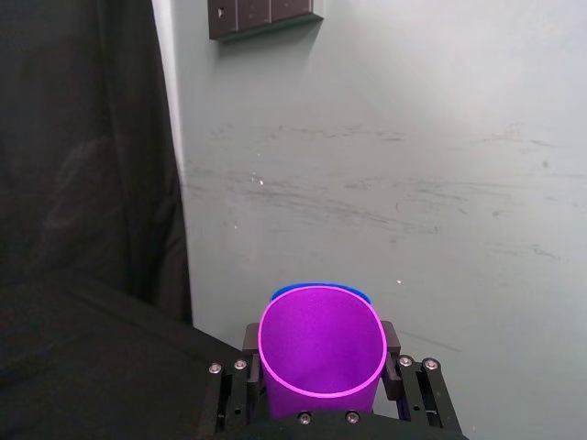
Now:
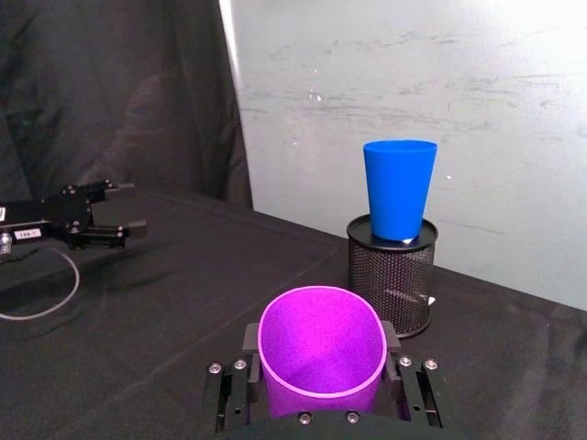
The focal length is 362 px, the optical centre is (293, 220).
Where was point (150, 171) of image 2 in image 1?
[63, 254]
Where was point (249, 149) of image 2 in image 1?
[189, 228]
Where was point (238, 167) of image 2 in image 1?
[176, 248]
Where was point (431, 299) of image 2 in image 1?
out of view
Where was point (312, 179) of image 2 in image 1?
[253, 267]
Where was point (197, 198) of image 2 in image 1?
[109, 294]
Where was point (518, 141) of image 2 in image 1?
[471, 251]
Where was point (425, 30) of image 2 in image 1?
[370, 125]
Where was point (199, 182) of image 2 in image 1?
[124, 265]
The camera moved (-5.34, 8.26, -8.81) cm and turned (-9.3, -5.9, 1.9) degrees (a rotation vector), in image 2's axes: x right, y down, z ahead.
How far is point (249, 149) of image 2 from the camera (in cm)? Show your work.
In image 1: (189, 228)
Lens distortion: small
Corrected for the turn = (189, 228) rotated by (9.3, 5.9, -1.9) degrees = (227, 172)
Shift in y = 172 - 149 = 23 px
Pixels from centre = 172 - 220 = -48 px
Depth = (focal length * move down - pixels from centre * move ahead) / shift = (362 * 8.26 - (-48) * (-8.81)) / 23 = (2990.12 - 422.88) / 23 = 2567.24 / 23 = 111.6 cm
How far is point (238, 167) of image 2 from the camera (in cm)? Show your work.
In image 1: (176, 248)
Lens distortion: small
Corrected for the turn = (176, 248) rotated by (9.3, 5.9, -1.9) degrees = (216, 192)
Shift in y = 192 - 167 = 25 px
Pixels from centre = 192 - 220 = -28 px
Depth = (focal length * move down - pixels from centre * move ahead) / shift = (362 * 8.26 - (-28) * (-8.81)) / 25 = (2990.12 - 246.68) / 25 = 2743.44 / 25 = 109.7 cm
